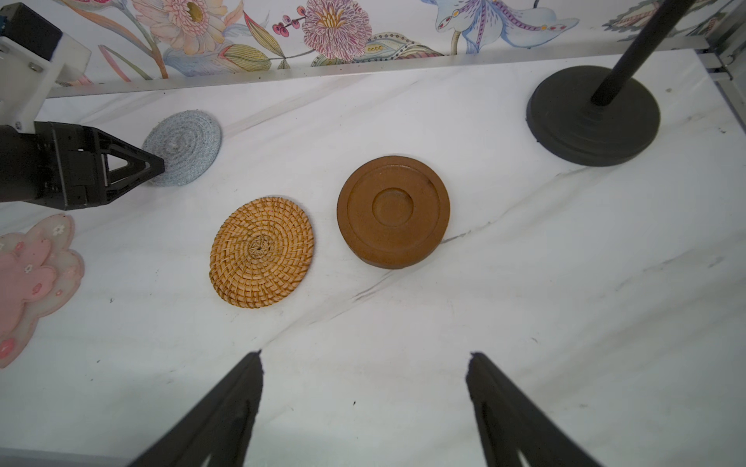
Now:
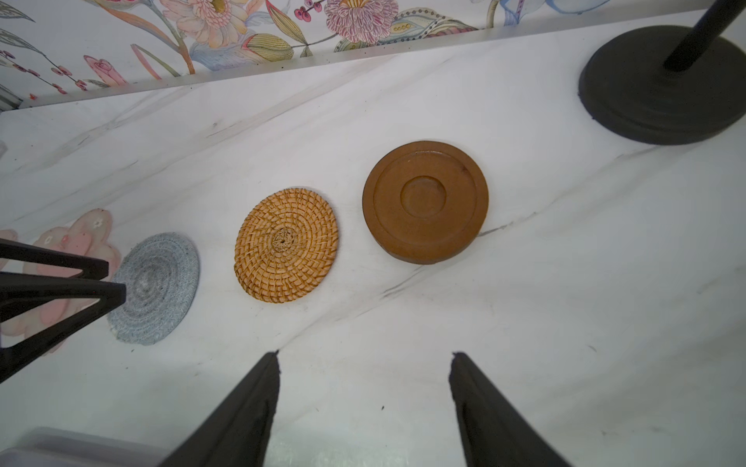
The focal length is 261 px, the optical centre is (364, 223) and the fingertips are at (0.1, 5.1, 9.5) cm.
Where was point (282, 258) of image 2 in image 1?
[258, 265]
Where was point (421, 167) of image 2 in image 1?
[391, 180]
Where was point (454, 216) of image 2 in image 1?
[420, 225]
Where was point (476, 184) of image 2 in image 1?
[439, 196]
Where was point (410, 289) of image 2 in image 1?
[380, 292]
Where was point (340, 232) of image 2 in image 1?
[315, 239]
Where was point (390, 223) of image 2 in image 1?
[362, 231]
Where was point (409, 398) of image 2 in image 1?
[379, 392]
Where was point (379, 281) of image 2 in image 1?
[352, 286]
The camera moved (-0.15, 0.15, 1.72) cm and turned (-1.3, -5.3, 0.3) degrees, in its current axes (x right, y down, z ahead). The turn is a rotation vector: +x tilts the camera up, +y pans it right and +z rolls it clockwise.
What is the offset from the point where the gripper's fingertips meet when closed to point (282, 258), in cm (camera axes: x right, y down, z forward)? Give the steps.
Match in image 1: (258, 265)
Lens distortion: small
With the camera's turn undone = (258, 265) rotated by (1.3, 5.3, -0.3) degrees = (286, 258)
Shift in x = 286 - 282 = 4 px, too small to triangulate
Depth by eye ≈ 24.5 cm
Right of the camera ≈ -7.7 cm
Down from the camera ≈ 3.1 cm
From the fingertips = (right, down, depth) - fingertips = (-7.7, 3.1, 24.5) - (0.1, 5.1, 9.5) = (-7.8, -2.0, 15.0) cm
Between the fingers? no
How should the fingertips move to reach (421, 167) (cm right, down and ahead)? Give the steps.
Match in image 1: (391, 180)
Lens distortion: small
With the camera's turn undone = (391, 180) rotated by (1.3, 5.3, -0.3) degrees = (416, 173)
Shift in y = 173 - 167 = 6 px, too small to triangulate
Depth by eye ≈ 24.5 cm
Right of the camera ≈ 5.3 cm
Down from the camera ≈ -4.9 cm
From the fingertips = (right, down, depth) - fingertips = (5.3, -4.9, 24.5) - (0.1, 5.1, 9.5) = (5.2, -10.0, 15.0) cm
Between the fingers? no
